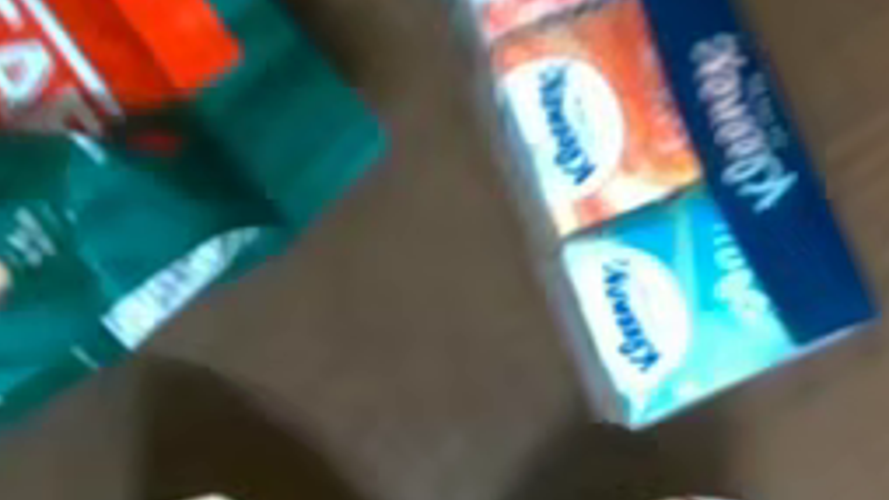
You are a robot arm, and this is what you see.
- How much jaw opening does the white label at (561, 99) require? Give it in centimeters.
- 2.5cm.
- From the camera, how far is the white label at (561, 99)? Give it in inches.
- 11.3in.
